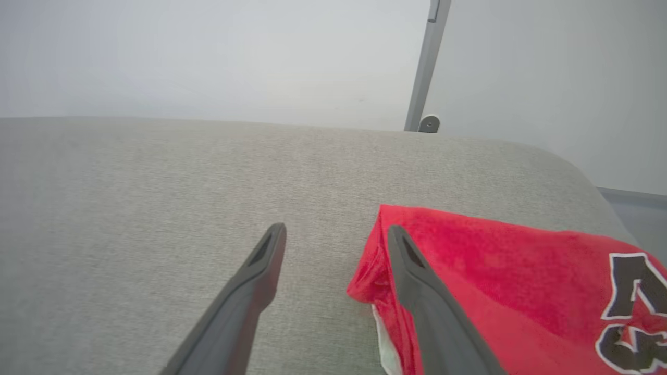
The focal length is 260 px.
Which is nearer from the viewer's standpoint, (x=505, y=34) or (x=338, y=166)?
(x=338, y=166)

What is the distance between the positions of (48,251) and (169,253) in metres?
0.11

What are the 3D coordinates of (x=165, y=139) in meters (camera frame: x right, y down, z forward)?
(-0.224, -0.061, 0.341)

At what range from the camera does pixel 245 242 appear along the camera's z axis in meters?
0.23

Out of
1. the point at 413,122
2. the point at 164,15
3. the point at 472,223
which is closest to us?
the point at 472,223

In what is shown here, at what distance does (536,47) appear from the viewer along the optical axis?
0.51 meters

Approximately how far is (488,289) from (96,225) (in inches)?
13.18

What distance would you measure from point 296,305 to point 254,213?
3.80 inches

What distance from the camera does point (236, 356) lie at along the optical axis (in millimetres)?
62

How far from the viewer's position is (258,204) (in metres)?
0.26

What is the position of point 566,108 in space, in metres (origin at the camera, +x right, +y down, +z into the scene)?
(0.558, -0.184, 0.593)

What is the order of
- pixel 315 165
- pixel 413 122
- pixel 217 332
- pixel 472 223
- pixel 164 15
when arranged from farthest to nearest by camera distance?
pixel 413 122
pixel 164 15
pixel 315 165
pixel 472 223
pixel 217 332

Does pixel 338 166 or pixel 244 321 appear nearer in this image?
pixel 244 321

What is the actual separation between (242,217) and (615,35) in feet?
2.50

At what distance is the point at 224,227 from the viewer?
23.5cm

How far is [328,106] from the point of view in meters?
0.56

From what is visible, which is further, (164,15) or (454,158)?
(164,15)

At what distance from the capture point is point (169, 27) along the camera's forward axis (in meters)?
0.47

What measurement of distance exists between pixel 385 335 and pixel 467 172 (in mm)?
216

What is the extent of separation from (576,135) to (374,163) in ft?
2.18

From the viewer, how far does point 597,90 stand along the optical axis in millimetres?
554

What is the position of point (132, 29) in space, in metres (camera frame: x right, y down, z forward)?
(-0.387, -0.302, 0.478)

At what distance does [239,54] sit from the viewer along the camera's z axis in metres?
0.50
